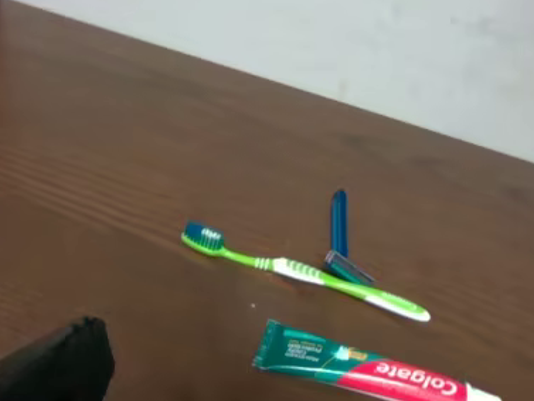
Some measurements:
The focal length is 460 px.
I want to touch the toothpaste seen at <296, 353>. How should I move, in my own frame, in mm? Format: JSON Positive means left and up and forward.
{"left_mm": 12, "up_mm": -139, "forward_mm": 124}

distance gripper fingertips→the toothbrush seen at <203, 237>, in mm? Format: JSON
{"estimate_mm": 248}

